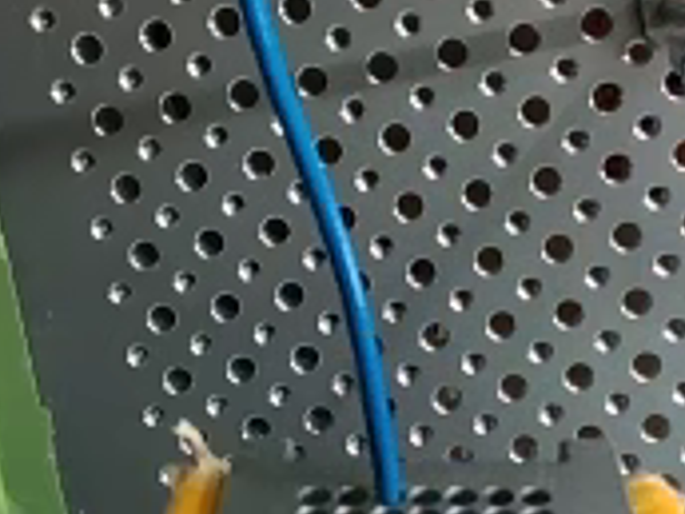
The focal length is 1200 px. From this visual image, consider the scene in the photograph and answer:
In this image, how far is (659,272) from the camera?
0.344m

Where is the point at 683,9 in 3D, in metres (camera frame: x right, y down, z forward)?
(0.084, -0.060, 0.295)

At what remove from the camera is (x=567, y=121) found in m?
0.335

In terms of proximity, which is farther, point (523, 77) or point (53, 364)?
point (53, 364)

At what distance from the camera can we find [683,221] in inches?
13.53

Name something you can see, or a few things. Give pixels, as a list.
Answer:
- blue cable (308, 161)

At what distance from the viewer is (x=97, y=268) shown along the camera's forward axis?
36.1 cm

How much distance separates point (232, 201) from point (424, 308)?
64mm

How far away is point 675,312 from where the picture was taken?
34.5cm

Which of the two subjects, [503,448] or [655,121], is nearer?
[655,121]

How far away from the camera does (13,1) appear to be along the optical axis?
13.59 inches

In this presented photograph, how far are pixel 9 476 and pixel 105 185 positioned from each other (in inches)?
3.95

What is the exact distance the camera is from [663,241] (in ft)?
1.117

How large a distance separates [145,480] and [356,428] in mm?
70

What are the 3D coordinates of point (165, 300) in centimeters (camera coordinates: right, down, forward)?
(-5.3, 1.3, 36.1)

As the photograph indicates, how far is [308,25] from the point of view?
13.26 inches

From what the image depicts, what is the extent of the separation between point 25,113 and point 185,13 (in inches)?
2.17
